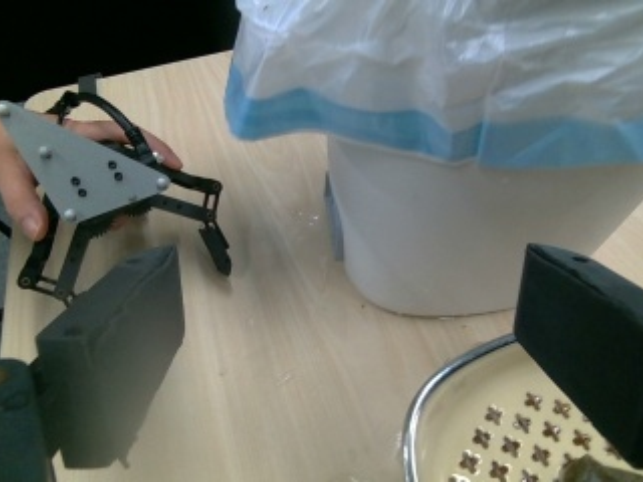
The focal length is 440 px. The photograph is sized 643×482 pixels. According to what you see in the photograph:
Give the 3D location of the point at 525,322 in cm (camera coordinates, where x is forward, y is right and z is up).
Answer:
(9.6, 4.4, -1.8)

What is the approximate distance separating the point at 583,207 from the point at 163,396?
0.904 ft

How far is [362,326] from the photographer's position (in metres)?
0.319

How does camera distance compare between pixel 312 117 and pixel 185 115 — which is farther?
pixel 185 115

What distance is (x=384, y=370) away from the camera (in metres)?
0.299

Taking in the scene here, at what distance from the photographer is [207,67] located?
53.0 cm

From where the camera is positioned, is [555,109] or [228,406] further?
[228,406]

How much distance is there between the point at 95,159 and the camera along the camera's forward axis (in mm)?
244

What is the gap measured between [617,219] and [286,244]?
0.228 m

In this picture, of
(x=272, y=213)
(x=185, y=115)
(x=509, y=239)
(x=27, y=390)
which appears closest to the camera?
(x=27, y=390)

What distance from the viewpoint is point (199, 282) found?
0.343m

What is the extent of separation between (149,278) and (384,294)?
9.43 inches

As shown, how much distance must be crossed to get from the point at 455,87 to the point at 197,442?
249 millimetres

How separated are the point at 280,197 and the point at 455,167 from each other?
0.741 ft

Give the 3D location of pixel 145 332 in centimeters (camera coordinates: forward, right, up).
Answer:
(7.9, -3.2, -1.7)

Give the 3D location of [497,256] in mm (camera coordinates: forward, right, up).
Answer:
(256, 102, -9)

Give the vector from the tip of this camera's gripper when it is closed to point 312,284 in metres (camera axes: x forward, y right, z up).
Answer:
(0.228, -0.013, -0.027)

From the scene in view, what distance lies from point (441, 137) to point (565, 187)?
0.077 metres

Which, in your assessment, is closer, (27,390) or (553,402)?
(27,390)

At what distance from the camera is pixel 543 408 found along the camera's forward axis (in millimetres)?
183

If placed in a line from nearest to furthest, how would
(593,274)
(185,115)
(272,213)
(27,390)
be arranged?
(27,390) → (593,274) → (272,213) → (185,115)

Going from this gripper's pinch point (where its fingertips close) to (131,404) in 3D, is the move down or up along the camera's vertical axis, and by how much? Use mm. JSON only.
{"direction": "down", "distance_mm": 22}

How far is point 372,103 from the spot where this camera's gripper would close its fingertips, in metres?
0.084

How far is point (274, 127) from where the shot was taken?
0.182m

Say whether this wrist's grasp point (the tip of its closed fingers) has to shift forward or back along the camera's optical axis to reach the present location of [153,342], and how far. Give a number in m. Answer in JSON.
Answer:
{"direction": "back", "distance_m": 0.030}

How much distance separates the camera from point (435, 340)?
1.022 ft

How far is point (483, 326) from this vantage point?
317mm
